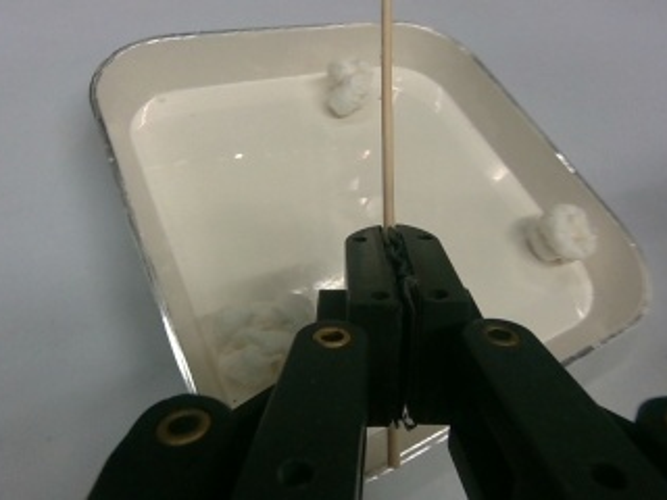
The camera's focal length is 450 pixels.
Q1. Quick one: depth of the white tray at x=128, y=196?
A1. 118 mm

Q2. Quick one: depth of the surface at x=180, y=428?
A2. 57 mm

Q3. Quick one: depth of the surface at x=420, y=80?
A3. 202 mm

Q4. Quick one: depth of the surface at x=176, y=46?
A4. 157 mm

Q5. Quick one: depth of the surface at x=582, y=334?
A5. 146 mm

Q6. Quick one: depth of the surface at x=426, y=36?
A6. 196 mm

